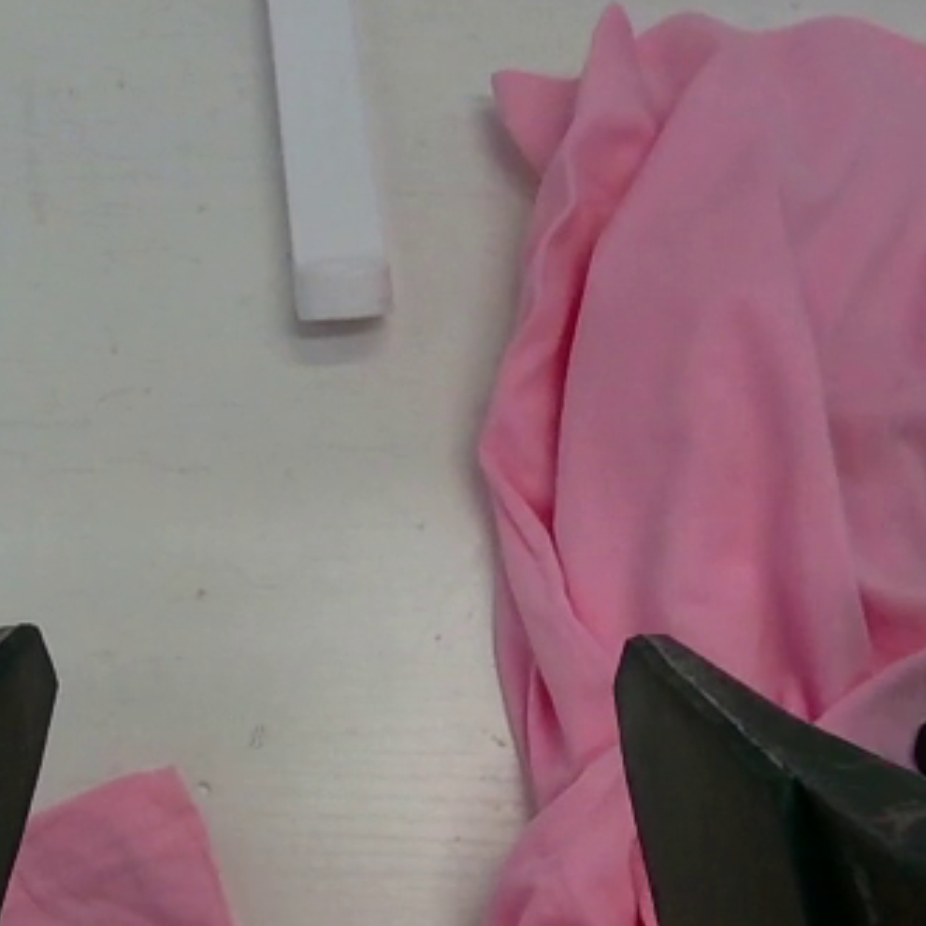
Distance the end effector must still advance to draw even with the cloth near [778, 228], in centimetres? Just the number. 18.1
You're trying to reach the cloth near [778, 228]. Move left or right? right
